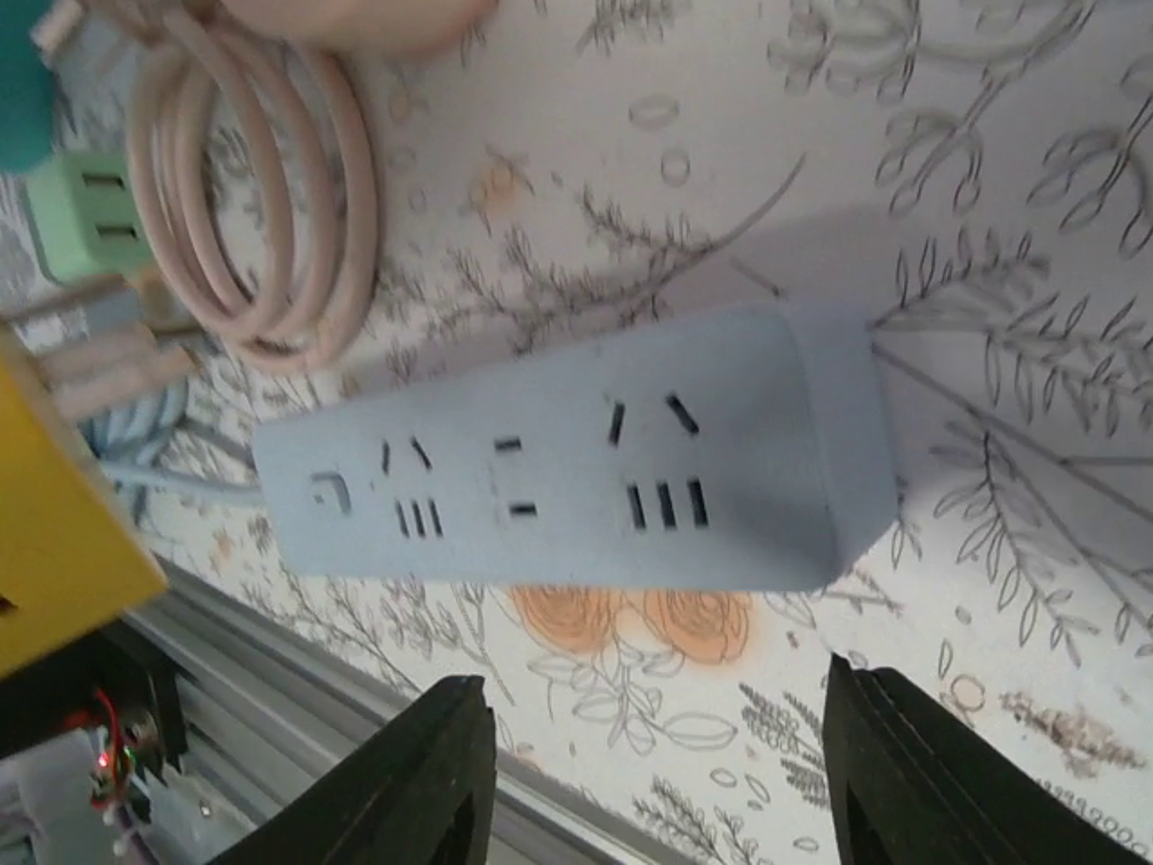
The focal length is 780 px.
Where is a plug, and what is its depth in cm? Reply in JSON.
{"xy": [663, 458], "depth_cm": 12.5}
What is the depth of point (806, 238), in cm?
13.2
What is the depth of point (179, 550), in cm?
34.0
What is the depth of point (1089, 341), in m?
0.109
